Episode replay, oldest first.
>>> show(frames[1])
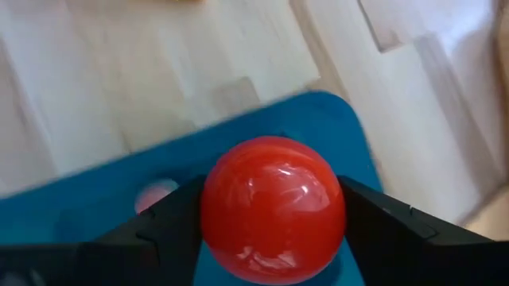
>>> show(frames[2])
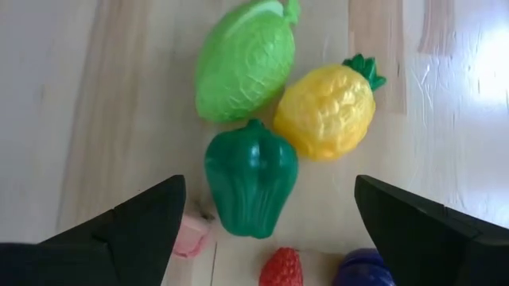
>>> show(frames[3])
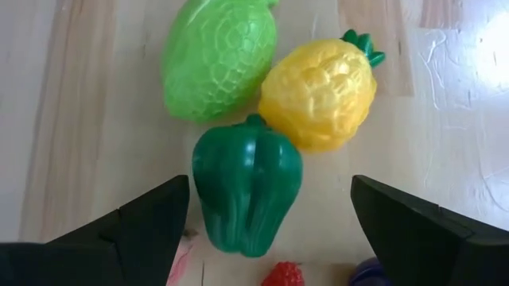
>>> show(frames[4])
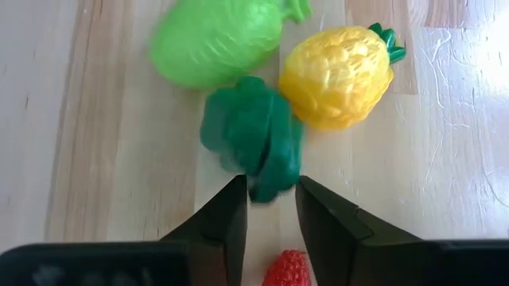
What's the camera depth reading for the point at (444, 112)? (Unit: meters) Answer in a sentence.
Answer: The distance between the camera and the point at (444, 112) comes out to 0.158 m.
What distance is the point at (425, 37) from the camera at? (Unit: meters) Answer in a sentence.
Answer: Looking through the camera, the point at (425, 37) is about 0.169 m away.
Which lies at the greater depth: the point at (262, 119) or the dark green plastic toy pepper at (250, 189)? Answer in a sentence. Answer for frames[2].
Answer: Given the point at (262, 119) and the dark green plastic toy pepper at (250, 189), the farther one from the lens is the point at (262, 119).
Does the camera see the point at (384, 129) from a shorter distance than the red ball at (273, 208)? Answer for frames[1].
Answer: nope
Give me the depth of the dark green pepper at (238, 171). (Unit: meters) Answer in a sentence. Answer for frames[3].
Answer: The dark green pepper at (238, 171) is at a depth of 0.091 m.
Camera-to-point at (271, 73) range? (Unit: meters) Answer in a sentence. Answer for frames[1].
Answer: The distance between the camera and the point at (271, 73) comes out to 0.169 m.
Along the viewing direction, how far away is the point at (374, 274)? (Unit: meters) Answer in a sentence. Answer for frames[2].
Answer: The distance between the lens and the point at (374, 274) is 0.128 m.
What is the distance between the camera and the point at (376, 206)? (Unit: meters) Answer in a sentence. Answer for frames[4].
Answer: The estimated depth of the point at (376, 206) from the camera is 0.144 m.
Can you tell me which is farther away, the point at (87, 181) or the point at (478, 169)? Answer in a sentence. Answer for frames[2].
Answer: Of the point at (87, 181) and the point at (478, 169), the camera is farther from the point at (478, 169).
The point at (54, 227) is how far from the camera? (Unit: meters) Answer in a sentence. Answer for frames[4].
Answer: Relative to the camera, the point at (54, 227) sits at a depth of 0.132 m.
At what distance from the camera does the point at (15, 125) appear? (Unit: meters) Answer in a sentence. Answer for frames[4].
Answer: The z-distance from the camera to the point at (15, 125) is 0.141 m.
